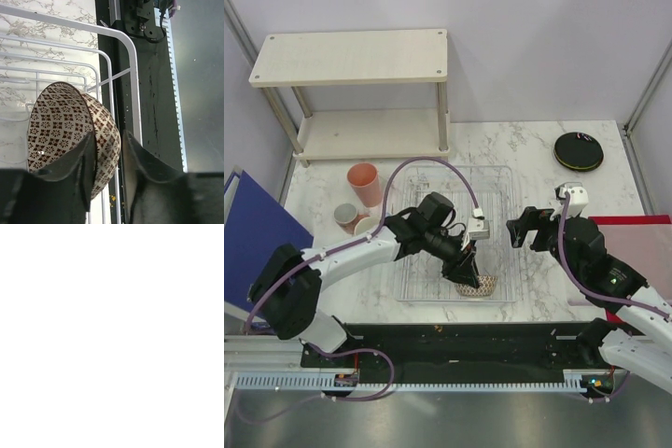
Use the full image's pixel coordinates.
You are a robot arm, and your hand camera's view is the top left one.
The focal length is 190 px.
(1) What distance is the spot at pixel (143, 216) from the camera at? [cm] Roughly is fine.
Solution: The depth of the spot at pixel (143, 216) is 7 centimeters.
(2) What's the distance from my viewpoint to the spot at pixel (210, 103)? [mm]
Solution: The spot at pixel (210, 103) sits 413 millimeters from the camera.
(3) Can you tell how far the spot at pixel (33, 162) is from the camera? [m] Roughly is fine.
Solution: From the lens, the spot at pixel (33, 162) is about 0.20 meters away.
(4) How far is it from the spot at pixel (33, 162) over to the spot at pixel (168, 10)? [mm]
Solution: Measured in 3D, the distance from the spot at pixel (33, 162) to the spot at pixel (168, 10) is 382 millimeters.
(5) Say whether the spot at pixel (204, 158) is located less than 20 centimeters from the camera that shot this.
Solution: No.
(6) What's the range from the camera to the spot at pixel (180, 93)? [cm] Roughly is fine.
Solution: Measured from the camera, the spot at pixel (180, 93) is 37 centimeters away.
